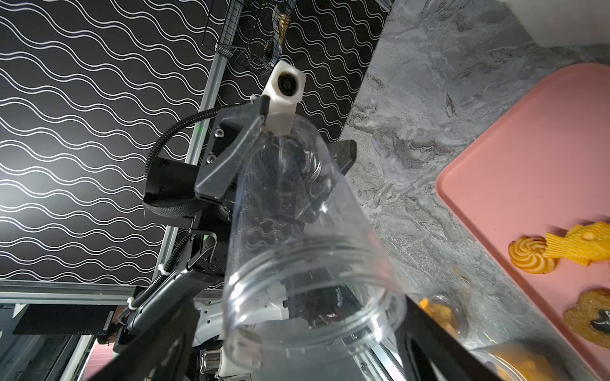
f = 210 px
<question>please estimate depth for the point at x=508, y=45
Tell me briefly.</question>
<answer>Roughly 0.344 metres from the viewpoint.</answer>
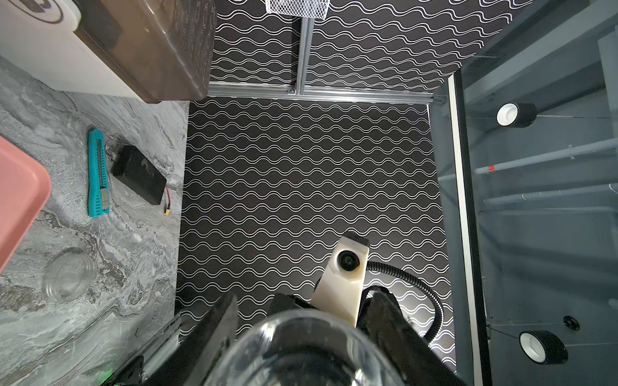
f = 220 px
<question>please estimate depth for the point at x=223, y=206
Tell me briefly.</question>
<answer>Roughly 0.763 metres from the viewpoint.</answer>
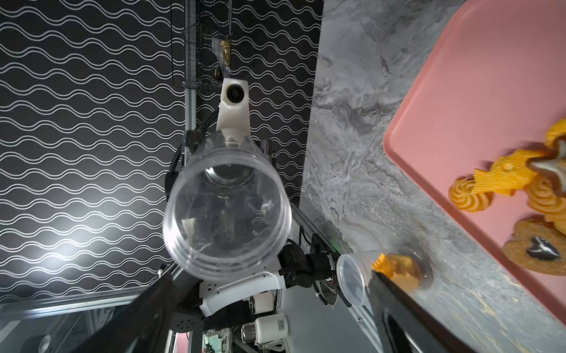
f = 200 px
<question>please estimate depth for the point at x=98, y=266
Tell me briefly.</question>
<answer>Roughly 0.639 metres from the viewpoint.</answer>
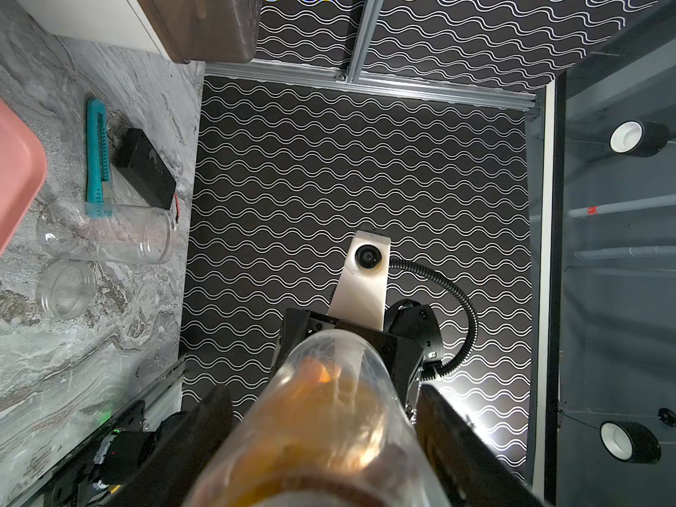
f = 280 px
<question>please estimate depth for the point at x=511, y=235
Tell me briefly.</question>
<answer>Roughly 0.826 metres from the viewpoint.</answer>
